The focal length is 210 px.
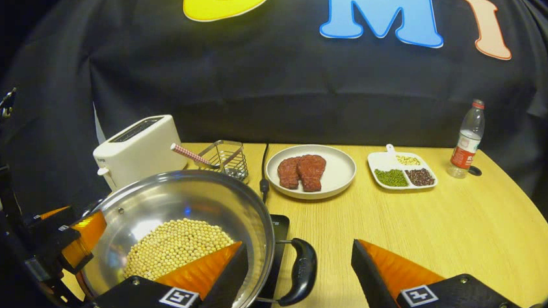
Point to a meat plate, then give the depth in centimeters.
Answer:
(335, 172), 47.8 centimeters

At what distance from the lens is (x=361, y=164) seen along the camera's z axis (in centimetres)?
50.5

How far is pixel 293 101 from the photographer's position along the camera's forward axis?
57.2cm

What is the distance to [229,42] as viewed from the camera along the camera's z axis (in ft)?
1.690

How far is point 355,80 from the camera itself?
1.642ft

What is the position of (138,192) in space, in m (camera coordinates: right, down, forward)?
(-0.233, 0.070, 0.298)

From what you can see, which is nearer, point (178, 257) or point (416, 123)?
point (178, 257)

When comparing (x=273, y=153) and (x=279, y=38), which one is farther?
(x=273, y=153)

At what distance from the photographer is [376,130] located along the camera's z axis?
0.556m

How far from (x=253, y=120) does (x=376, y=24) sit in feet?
1.576

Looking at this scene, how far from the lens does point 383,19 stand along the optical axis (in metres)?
0.388

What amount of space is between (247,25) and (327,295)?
694 millimetres

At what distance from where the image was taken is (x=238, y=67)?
1.807 feet

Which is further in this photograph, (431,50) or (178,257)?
(431,50)

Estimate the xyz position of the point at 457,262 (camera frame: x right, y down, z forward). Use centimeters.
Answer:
(29.2, 20.2, 19.3)

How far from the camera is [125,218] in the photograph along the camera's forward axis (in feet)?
0.869

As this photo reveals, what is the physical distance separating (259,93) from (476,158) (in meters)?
0.733

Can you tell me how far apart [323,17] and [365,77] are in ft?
0.724
